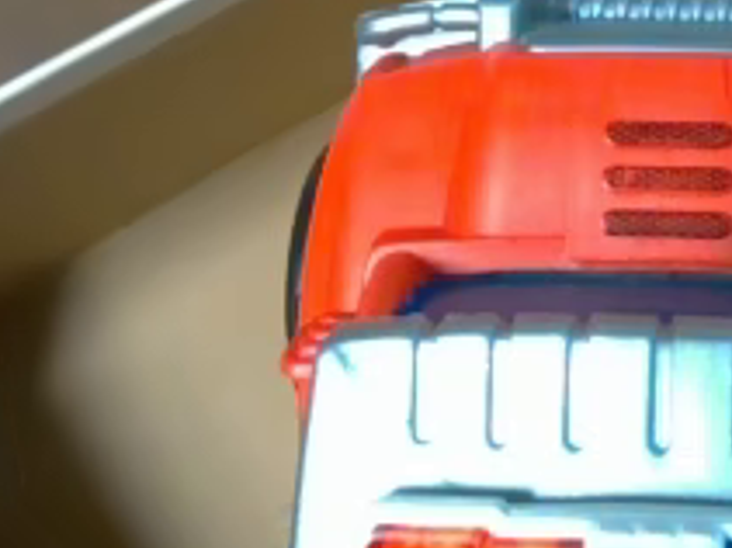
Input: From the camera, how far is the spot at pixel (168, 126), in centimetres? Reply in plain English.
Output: The estimated depth of the spot at pixel (168, 126) from the camera is 25cm.
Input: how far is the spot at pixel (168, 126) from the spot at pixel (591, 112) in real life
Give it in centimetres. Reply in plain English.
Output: Going straight from the spot at pixel (591, 112) to the spot at pixel (168, 126) covers 18cm.
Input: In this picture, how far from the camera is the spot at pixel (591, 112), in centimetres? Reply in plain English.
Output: Relative to the camera, the spot at pixel (591, 112) sits at a depth of 8cm.
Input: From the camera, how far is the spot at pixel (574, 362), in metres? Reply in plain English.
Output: The depth of the spot at pixel (574, 362) is 0.07m.
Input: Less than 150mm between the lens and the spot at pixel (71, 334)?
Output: No
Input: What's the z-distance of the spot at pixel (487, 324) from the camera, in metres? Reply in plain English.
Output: The depth of the spot at pixel (487, 324) is 0.07m.
